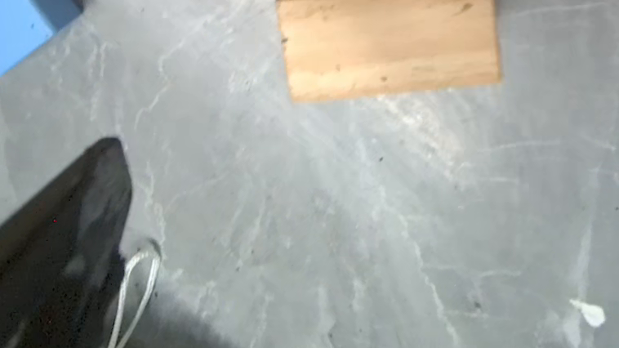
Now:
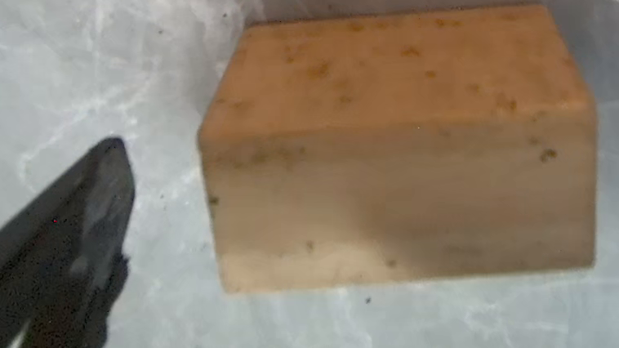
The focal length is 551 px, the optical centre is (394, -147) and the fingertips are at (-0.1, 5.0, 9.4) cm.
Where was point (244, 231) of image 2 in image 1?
[301, 59]
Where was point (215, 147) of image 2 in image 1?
[285, 7]
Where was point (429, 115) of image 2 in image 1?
out of view
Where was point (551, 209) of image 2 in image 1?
[472, 41]
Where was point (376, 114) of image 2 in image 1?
out of view
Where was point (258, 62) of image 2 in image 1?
out of view
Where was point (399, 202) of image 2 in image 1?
[387, 38]
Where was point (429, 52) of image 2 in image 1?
out of view
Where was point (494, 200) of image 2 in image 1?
[439, 36]
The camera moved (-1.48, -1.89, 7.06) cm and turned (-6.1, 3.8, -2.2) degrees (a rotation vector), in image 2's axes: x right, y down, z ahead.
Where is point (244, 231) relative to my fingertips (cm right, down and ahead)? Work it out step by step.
In image 1: (301, 59)
Lens distortion: small
Corrected for the turn = (301, 59) rotated by (6.1, -3.8, 2.2) degrees = (260, -8)
Shift in y = -8 - 231 = -239 px
Pixels from centre = -8 - (-147) = 139 px
Depth = (focal length * move down - pixels from centre * move ahead) / shift = (551 * (-1.89) - 139 * 7.06) / (-239) = (-1041.39 - 981.34) / (-239) = -2022.73 / (-239) = 8.5 cm
Right of the camera: about -2.3 cm
Down from the camera: about 5.4 cm
From the fingertips = (right, down, depth) - fingertips = (-2.3, 5.4, 8.5) - (-0.1, 5.0, 9.4) = (-2.2, 0.4, -0.9) cm
Would closing now pinch that exact spot? maybe
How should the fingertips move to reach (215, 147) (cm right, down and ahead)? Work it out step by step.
In image 1: (285, 7)
Lens distortion: small
Corrected for the turn = (285, 7) rotated by (6.1, -3.8, 2.2) degrees = (245, -58)
Shift in y = -58 - 147 = -205 px
Pixels from centre = -58 - (-147) = 89 px
Depth = (focal length * move down - pixels from centre * move ahead) / shift = (551 * (-1.89) - 89 * 7.06) / (-205) = (-1041.39 - 628.34) / (-205) = -1669.73 / (-205) = 8.1 cm
Right of the camera: about -2.6 cm
Down from the camera: about 4.1 cm
From the fingertips = (right, down, depth) - fingertips = (-2.6, 4.1, 8.1) - (-0.1, 5.0, 9.4) = (-2.5, -0.9, -1.3) cm
Would closing now pinch that exact spot? maybe
